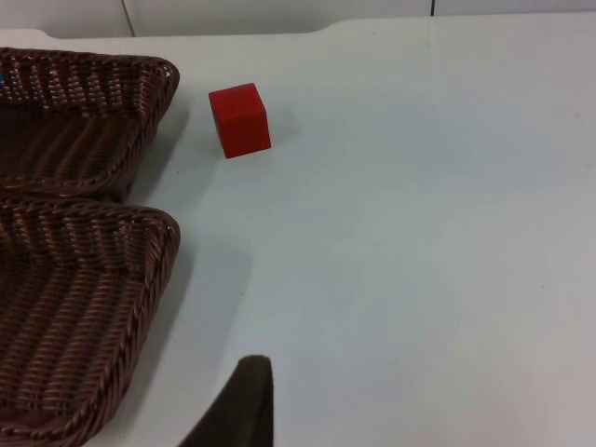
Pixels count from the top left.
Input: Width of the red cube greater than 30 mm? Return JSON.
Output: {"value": true}
